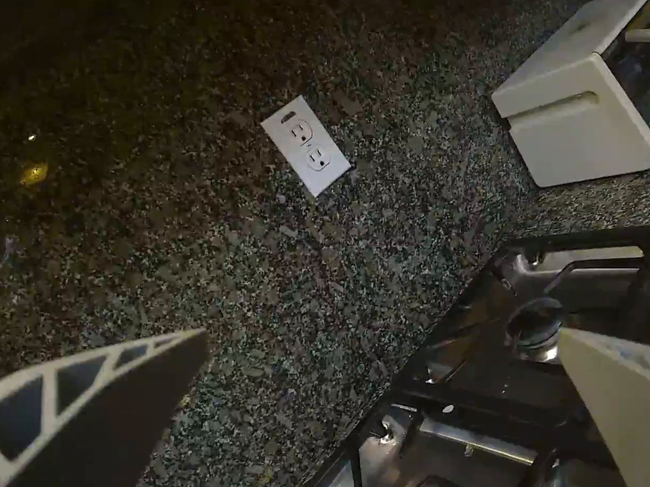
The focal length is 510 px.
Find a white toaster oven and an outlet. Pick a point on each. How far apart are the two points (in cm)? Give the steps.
White toaster oven: at (589, 106), depth ≈ 70.2 cm
Outlet: at (293, 128), depth ≈ 63.5 cm
Gap in the image plane ≈ 40.0 cm
Depth gap = 70.2 - 63.5 = 6.7 cm
Total distance = √(gap in the image plane² + depth gap²) = √(40.0² + 6.7²) = 40.6 cm
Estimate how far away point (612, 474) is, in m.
0.365
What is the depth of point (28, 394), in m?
0.072
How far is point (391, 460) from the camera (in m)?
0.509
